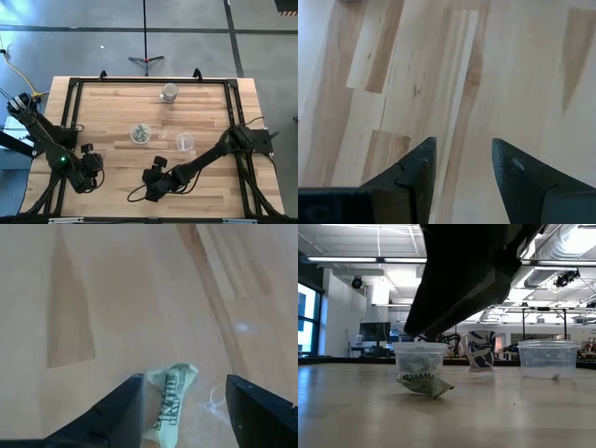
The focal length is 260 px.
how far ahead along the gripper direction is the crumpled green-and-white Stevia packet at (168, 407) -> About 34mm
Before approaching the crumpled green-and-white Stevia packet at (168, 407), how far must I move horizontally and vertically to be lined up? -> Left: 7mm, down: 36mm
